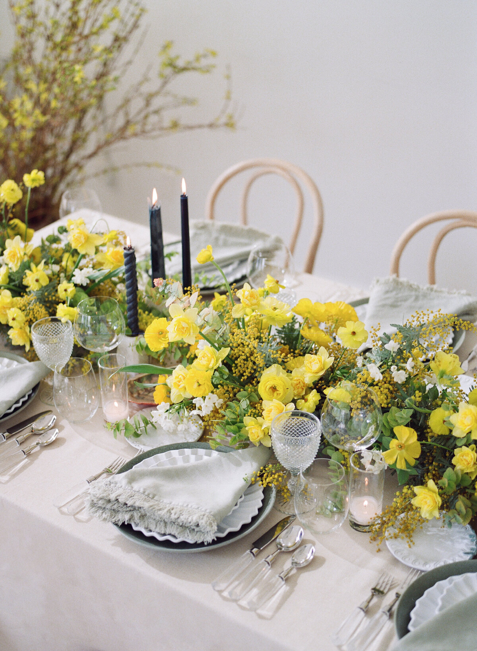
Edge to edge, the white scalloped plate seen at (229, 519) spans twenty centimetres.
As the crow flies, the navy blue taper candle seen at (185, 238) to the linen napkin seen at (177, 493) is fifty-three centimetres.
Along the camera's viewing axis, the silver knife seen at (251, 555) is one hundred forty-five centimetres out.
The camera sees the white scalloped plate seen at (229, 519) at a depth of one hundred forty-nine centimetres.
Given the navy blue taper candle seen at (185, 238) and the linen napkin seen at (177, 493), the farther one from the lens is the navy blue taper candle.
